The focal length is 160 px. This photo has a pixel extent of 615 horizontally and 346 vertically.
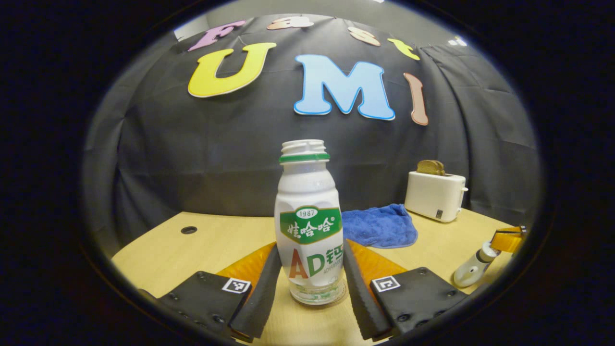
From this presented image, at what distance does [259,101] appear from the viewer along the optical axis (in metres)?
0.376

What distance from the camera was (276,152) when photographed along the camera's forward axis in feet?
1.360

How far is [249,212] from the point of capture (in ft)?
1.489

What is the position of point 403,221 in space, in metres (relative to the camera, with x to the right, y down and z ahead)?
(0.263, 0.144, 0.338)

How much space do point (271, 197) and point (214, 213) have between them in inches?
9.02

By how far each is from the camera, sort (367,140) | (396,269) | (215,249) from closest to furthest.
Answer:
(396,269)
(215,249)
(367,140)

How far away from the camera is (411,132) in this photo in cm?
47.4

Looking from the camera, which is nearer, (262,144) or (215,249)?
(215,249)

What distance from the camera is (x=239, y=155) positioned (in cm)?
40.1

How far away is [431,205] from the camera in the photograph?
0.352 metres

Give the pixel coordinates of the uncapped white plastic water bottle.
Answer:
(309,226)

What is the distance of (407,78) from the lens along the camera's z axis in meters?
0.430

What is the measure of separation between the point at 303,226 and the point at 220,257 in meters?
0.286

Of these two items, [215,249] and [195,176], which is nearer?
[215,249]

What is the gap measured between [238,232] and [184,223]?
0.723 feet

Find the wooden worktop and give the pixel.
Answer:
[168, 255]

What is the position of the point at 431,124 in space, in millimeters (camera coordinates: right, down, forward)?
(586, -272, 499)

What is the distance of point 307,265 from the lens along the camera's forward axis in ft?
0.310

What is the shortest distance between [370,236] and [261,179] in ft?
1.104
